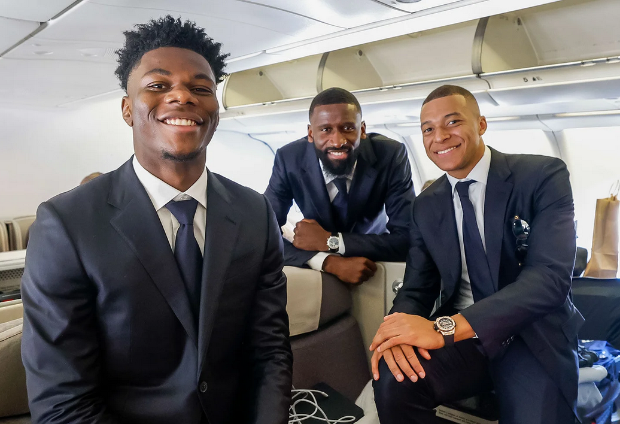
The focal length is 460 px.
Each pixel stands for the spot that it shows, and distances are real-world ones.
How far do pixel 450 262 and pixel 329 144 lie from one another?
1.07 m

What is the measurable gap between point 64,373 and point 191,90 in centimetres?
90

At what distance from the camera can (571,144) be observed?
5.84 meters

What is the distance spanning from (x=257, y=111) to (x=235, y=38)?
324cm

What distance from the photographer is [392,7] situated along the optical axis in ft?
8.93

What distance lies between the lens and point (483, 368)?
2084 mm

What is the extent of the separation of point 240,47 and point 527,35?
2.66 m

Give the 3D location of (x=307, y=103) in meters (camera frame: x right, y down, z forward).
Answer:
(-0.03, -1.38, 5.85)

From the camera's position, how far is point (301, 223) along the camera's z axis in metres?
2.85

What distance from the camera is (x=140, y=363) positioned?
1.37 meters

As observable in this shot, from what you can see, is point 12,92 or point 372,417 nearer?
point 372,417

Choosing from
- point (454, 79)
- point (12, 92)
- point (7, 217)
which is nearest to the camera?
point (454, 79)

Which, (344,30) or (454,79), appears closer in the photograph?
(344,30)

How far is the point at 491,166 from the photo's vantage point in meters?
2.21

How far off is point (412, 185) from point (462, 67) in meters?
2.12

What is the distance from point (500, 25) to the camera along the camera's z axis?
4227 mm

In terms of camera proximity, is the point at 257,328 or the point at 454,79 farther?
the point at 454,79

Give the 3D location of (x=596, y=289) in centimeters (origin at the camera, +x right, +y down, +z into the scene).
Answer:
(163, 44, 261)

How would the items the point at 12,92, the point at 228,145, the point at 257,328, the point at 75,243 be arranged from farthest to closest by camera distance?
the point at 228,145 → the point at 12,92 → the point at 257,328 → the point at 75,243

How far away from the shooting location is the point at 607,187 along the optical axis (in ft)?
18.7

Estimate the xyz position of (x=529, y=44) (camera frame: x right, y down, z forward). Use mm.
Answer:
(2073, -1577, 4328)

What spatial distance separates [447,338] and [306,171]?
1573mm

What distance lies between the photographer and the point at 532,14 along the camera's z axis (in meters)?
4.05
